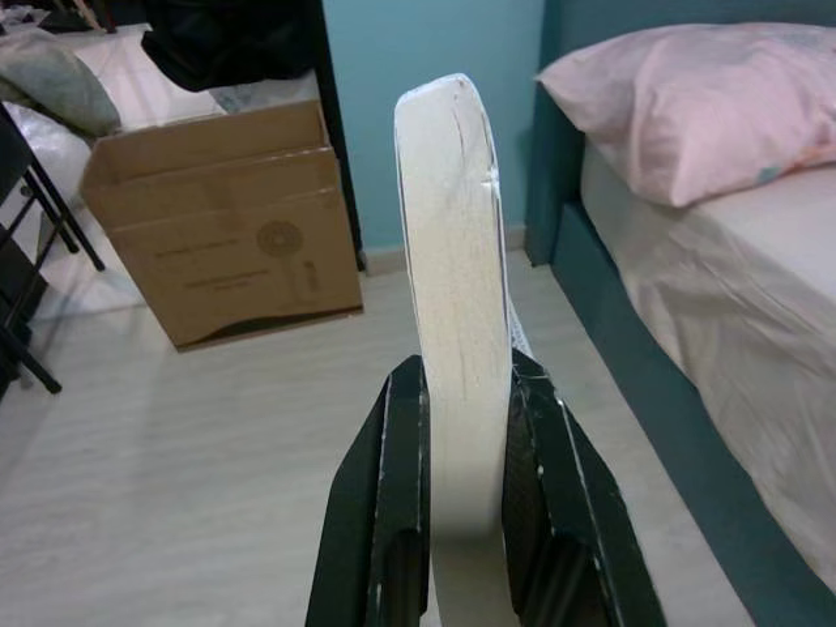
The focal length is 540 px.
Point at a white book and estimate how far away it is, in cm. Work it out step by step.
Position in the image: (453, 286)
Opposite edges: (423, 355), (510, 347)
Apparent size = √((510 - 423)² + (355 - 347)²) = 87 px
Physical size ≈ 1.3 cm
Distance = focal length · physical size / apparent size = 540 · 1.3 / 87 = 8.1 cm
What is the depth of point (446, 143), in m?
0.087
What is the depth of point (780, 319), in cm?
58.5
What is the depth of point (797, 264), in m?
0.589
